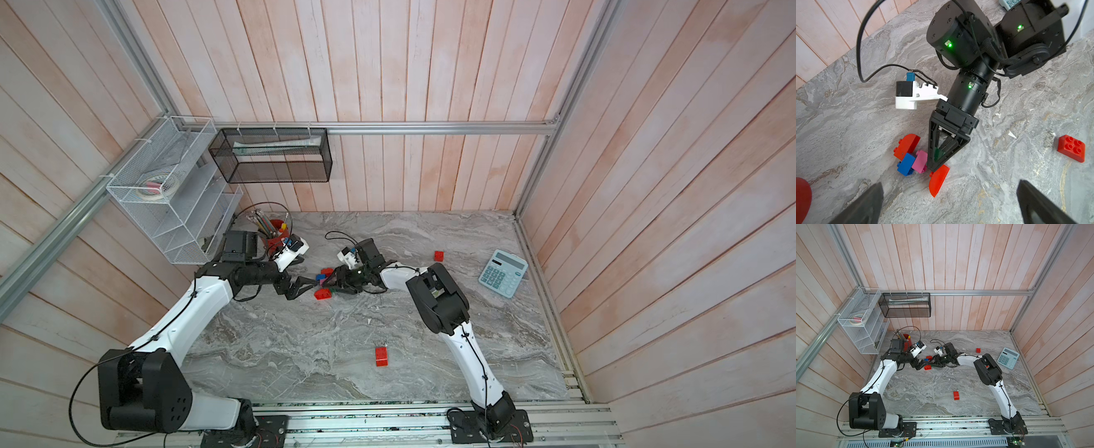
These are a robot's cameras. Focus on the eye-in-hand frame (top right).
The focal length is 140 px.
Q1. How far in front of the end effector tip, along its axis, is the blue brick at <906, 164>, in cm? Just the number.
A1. 11.2

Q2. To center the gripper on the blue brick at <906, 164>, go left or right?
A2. left

